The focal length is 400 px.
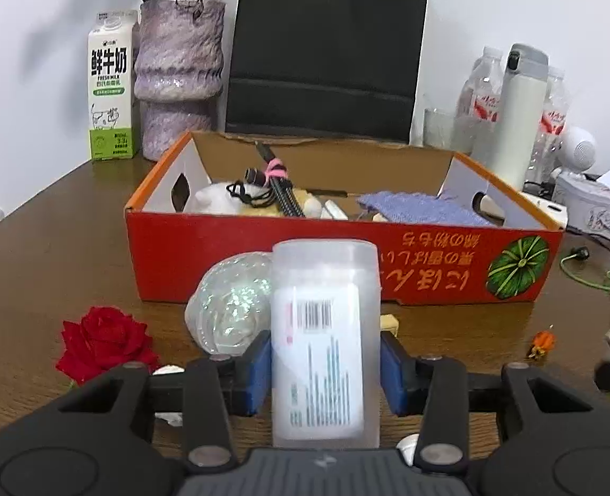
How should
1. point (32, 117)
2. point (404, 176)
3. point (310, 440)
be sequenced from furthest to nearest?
point (32, 117), point (404, 176), point (310, 440)

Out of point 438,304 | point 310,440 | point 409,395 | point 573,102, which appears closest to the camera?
point 409,395

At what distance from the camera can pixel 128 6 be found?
0.543 metres

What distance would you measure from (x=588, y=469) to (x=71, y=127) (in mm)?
825

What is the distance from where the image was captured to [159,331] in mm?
247

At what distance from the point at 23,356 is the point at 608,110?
3.059 feet

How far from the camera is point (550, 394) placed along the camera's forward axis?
7.6 cm

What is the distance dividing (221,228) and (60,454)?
0.196 meters

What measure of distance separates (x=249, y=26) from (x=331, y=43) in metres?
0.113

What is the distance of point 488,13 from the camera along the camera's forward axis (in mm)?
528

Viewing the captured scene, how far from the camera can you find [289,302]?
134mm

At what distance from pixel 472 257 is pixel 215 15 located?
18.35 inches

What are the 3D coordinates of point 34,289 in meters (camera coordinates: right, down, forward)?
(-0.221, 0.034, 0.267)

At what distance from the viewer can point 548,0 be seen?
49.9 cm

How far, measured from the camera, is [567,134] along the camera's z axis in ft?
1.887

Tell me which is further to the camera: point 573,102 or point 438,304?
point 573,102

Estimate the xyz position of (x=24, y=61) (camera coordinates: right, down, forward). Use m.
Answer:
(-0.565, -0.365, 0.577)

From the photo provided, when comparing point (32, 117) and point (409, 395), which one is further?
point (32, 117)

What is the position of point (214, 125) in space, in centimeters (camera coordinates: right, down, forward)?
(-14.4, -19.4, 59.7)

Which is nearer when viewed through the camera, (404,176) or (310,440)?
(310,440)

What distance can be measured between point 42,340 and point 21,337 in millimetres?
19

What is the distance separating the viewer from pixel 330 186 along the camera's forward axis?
48.0 cm

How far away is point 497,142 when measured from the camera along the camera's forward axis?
1.662 ft
